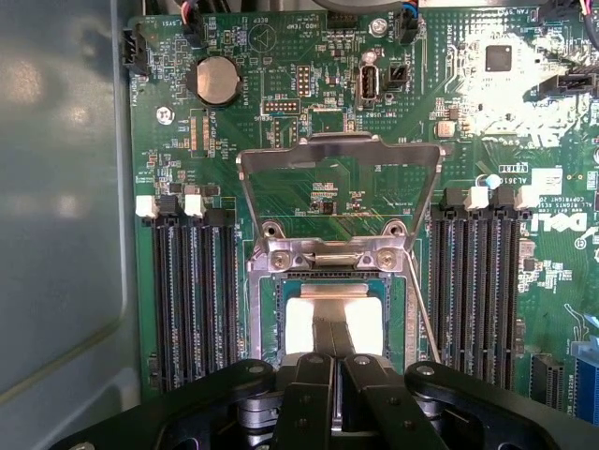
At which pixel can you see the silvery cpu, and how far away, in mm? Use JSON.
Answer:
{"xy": [366, 324], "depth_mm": 159}

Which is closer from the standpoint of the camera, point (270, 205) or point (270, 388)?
point (270, 388)

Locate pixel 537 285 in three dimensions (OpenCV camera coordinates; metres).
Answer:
(0.107, 0.025, 0.163)

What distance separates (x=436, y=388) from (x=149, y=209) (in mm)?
121

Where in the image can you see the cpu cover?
(281, 152)

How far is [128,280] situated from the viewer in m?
0.165

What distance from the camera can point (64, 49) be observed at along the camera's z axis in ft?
0.410

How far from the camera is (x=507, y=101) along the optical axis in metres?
0.158

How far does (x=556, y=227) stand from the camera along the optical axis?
0.161 metres

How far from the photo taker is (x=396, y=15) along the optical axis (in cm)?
15.6

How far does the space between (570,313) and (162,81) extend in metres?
0.210

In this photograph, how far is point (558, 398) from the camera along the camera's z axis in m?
0.158

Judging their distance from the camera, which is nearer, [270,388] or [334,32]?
[270,388]

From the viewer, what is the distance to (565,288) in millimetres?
163

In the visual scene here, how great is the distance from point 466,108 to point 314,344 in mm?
118

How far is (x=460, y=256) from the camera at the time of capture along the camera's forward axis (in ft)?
0.526

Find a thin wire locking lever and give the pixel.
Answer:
(426,324)

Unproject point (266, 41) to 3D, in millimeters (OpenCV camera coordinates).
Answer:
(-14, -82, 160)

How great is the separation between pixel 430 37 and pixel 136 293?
173mm
